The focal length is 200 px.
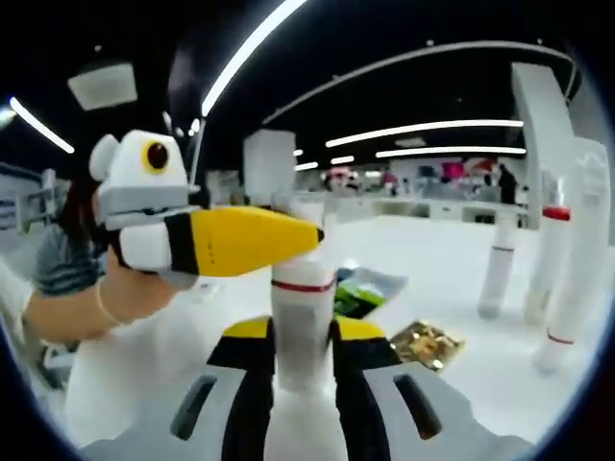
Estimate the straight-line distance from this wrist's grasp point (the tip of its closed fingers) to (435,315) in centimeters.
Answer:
15.7

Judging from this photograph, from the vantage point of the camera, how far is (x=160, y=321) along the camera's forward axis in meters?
0.194

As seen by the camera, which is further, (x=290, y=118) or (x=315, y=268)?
(x=290, y=118)

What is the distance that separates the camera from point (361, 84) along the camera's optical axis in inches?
104.73

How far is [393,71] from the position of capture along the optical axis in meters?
2.168

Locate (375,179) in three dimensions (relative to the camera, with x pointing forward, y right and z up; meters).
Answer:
(4.160, 1.496, 1.095)

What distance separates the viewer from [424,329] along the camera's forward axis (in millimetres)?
167

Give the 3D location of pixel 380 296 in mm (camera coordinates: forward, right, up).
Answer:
(252, 99, -90)

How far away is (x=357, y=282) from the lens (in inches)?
11.69

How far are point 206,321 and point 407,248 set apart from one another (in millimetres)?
442

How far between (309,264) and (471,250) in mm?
493

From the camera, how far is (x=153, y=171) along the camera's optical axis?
11.2cm

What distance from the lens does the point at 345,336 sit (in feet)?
0.277

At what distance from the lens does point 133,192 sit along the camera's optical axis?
9.6cm

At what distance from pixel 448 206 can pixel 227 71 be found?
3155 mm

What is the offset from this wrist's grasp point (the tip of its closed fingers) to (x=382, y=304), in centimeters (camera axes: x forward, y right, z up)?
(10.2, 8.4, -3.9)

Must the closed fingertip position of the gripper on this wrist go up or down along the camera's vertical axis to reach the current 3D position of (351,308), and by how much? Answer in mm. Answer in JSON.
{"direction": "down", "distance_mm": 40}

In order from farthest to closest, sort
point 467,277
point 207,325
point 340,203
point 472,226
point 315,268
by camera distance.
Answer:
point 340,203, point 472,226, point 467,277, point 207,325, point 315,268

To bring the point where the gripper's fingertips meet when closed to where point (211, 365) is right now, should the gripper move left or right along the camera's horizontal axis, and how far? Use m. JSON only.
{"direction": "left", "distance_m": 0.047}

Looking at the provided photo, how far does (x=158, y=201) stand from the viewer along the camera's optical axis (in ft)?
0.380

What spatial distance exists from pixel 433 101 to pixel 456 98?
48.6cm

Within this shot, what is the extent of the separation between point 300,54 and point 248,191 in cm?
280.2

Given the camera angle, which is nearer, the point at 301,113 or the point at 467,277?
the point at 467,277

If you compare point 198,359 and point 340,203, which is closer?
point 198,359

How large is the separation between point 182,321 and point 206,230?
0.216 meters

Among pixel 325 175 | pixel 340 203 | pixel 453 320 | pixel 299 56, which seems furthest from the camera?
pixel 325 175

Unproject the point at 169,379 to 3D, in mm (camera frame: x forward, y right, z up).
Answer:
(110, -118, -130)
